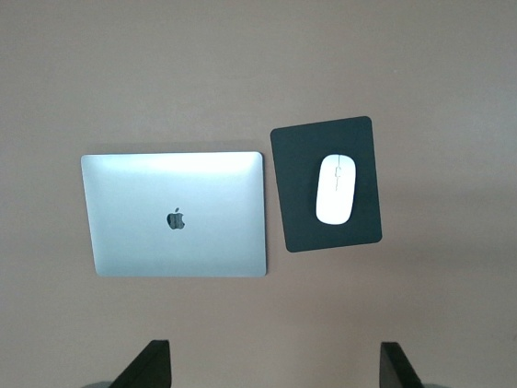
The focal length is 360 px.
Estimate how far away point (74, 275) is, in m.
0.637
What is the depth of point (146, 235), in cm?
61.1
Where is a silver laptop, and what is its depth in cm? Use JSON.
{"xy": [170, 214], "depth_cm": 60.1}
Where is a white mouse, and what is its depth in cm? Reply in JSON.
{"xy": [336, 188], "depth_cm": 56.3}
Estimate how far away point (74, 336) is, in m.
0.662
